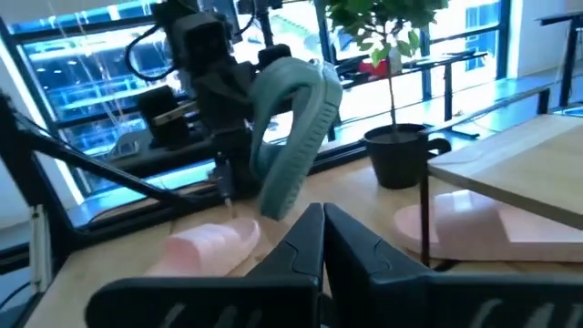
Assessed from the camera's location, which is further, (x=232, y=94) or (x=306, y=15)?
(x=306, y=15)

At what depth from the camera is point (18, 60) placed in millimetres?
2576

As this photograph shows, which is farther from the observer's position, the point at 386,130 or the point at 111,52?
the point at 111,52

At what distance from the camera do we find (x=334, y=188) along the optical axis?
62.4 centimetres

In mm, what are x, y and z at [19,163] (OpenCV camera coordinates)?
(-473, -3, 498)

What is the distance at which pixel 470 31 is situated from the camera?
387.7 cm

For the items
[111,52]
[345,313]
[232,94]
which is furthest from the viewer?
[111,52]

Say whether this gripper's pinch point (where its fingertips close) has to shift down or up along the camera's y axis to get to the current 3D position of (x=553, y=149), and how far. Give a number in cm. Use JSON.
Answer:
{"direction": "up", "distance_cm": 3.3}

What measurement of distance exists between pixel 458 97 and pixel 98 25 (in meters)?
4.088

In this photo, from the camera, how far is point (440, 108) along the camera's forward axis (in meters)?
3.588

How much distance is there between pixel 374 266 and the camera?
61mm

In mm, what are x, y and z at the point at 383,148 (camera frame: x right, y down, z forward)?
(159, -29, 538)

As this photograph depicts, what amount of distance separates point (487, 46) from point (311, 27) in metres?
2.554

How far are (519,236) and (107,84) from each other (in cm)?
340.8

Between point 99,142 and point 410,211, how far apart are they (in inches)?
132.96

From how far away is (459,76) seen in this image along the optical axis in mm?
3835

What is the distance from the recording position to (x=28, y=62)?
8.598 feet

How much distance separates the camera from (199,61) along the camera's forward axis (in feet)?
1.122

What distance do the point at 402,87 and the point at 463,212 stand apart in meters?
3.504

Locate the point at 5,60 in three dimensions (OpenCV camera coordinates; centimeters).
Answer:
(-248.0, -89.0, 249.4)

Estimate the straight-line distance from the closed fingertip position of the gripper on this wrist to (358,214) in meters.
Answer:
0.417

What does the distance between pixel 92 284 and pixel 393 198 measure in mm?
527

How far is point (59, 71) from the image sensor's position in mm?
2718

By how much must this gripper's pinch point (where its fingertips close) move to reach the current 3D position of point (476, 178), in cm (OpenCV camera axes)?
(14.5, -0.7, 14.4)

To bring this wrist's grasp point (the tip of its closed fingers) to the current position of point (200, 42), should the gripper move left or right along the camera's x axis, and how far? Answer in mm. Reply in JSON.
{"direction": "left", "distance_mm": 119}

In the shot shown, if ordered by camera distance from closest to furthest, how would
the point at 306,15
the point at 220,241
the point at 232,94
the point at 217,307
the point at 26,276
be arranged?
the point at 217,307 < the point at 232,94 < the point at 220,241 < the point at 26,276 < the point at 306,15

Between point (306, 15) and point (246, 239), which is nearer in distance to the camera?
point (246, 239)
